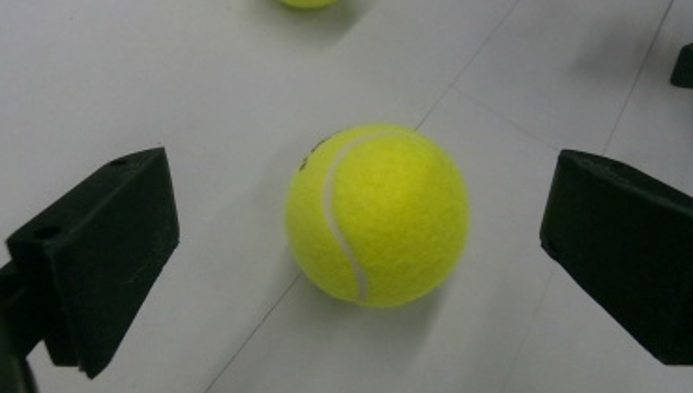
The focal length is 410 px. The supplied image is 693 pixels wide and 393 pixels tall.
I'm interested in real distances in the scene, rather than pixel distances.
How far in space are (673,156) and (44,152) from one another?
0.333m

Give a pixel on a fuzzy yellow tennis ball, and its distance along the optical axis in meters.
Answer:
(377,212), 0.121 meters

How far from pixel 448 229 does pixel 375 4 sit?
193 mm

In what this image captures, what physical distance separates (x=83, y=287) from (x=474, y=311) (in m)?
0.153

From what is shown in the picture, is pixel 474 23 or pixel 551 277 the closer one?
pixel 551 277

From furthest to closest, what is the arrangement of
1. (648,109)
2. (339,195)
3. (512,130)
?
(648,109), (512,130), (339,195)

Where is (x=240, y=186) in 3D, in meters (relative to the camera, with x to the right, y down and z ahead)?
(-0.049, -0.005, 0.185)

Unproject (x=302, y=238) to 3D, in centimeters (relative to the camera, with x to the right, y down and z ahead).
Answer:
(-1.4, 1.4, 13.2)

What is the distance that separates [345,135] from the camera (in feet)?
0.451

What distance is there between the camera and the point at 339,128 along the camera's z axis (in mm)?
211

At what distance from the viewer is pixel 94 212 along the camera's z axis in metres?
0.066

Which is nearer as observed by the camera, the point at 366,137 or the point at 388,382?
the point at 366,137

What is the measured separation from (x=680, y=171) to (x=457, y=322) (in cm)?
17.2

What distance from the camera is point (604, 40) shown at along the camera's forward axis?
0.287 m

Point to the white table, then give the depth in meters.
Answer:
(122,62), 0.209 meters

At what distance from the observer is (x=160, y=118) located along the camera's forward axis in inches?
7.69

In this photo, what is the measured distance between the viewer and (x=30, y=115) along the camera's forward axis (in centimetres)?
18.5

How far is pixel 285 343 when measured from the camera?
0.155 metres

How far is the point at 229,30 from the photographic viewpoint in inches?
9.15
